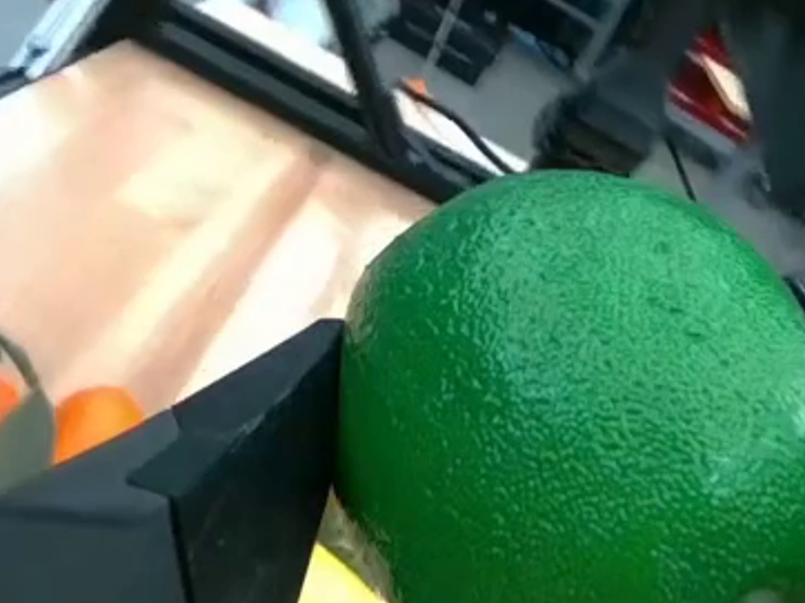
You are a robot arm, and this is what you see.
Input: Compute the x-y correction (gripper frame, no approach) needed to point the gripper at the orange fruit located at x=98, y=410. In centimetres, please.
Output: Left by 15.3 centimetres / down by 10.0 centimetres
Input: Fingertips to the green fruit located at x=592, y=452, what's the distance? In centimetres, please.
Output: 4.0 centimetres
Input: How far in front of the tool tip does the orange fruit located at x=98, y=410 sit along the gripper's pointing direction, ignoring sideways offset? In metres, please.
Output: 0.122 metres
